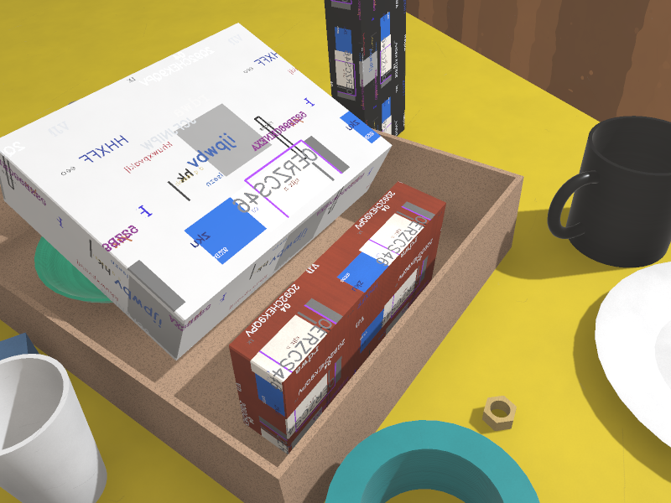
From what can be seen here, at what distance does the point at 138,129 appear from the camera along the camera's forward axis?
1.387ft

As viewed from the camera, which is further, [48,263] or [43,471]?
[48,263]

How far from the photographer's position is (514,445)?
0.388 m

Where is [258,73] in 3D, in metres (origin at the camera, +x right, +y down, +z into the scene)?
(-0.062, -0.145, 0.491)

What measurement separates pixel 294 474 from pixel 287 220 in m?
0.172

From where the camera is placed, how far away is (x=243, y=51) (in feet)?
1.639

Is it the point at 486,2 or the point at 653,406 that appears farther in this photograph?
the point at 486,2

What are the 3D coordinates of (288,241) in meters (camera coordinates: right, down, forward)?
(-0.034, -0.007, 0.430)

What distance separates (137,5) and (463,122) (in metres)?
0.645

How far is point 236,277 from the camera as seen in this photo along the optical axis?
385mm

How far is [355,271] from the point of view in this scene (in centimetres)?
38.3

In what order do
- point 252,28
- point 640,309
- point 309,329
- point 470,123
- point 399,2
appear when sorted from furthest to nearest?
point 252,28, point 470,123, point 399,2, point 640,309, point 309,329

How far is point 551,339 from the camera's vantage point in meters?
0.448

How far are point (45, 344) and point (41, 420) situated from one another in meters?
0.090

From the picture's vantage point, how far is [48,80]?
82.9 cm

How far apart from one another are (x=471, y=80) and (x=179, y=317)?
0.533 metres

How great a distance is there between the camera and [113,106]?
16.82 inches
